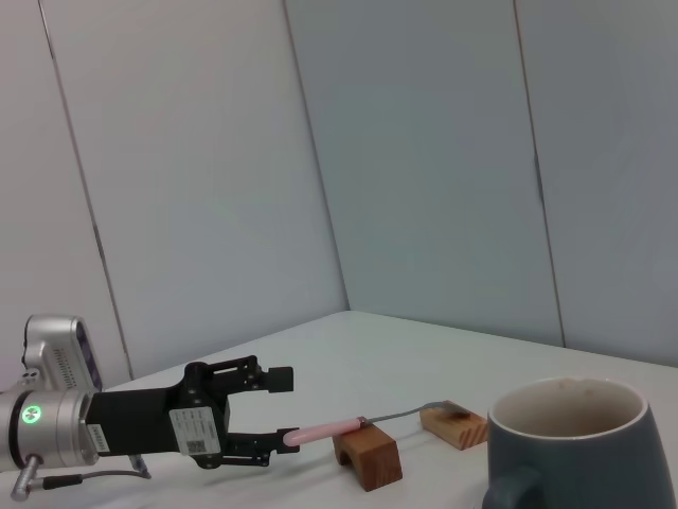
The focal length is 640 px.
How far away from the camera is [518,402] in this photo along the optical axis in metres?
0.362

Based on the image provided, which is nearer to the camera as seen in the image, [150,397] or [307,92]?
[150,397]

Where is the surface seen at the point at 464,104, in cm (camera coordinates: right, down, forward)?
(12.9, -16.5, 70.2)

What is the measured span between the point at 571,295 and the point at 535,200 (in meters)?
0.102

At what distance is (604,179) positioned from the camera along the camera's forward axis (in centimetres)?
58.6

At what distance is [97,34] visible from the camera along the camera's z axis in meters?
0.838

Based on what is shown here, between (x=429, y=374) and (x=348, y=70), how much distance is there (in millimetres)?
427

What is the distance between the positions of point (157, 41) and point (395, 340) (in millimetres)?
512

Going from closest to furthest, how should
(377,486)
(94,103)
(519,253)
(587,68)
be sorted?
1. (377,486)
2. (587,68)
3. (519,253)
4. (94,103)

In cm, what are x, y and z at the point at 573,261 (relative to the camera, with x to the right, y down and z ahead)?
(22.5, 0.5, 63.9)

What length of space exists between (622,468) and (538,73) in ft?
1.381

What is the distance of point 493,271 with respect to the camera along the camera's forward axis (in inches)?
28.84

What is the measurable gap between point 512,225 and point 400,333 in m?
0.226

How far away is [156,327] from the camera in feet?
2.908

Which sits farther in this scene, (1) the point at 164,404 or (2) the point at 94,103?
(2) the point at 94,103

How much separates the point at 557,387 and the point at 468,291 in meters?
0.409

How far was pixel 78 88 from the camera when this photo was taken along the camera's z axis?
0.829 meters

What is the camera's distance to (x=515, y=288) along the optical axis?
0.711m

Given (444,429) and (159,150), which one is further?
(159,150)

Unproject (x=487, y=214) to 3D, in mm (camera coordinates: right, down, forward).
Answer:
(158, -46, 717)

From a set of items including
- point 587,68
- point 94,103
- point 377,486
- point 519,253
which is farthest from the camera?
point 94,103

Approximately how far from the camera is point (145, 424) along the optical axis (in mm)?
460

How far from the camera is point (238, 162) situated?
93.4 cm
